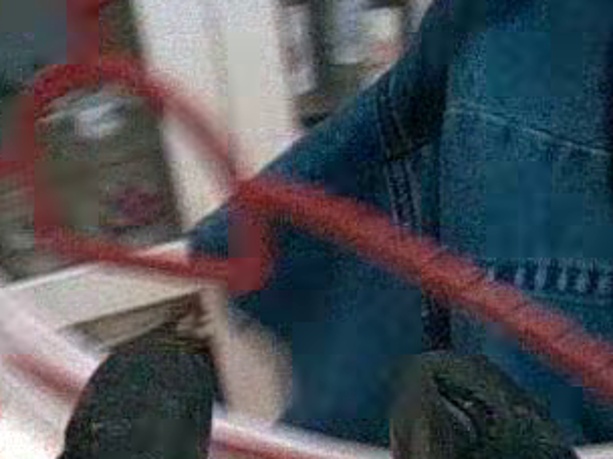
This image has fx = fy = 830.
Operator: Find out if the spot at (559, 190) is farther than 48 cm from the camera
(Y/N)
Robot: N
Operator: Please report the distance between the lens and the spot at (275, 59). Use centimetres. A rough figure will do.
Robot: Depth: 83 cm.
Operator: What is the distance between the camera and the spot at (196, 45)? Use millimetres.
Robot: 795 mm or so.
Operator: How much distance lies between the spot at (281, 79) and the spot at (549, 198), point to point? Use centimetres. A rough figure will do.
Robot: Roughly 60 cm.
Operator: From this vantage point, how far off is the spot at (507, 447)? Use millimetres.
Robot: Approximately 74 mm.
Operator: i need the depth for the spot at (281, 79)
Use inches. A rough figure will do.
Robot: 33 in.
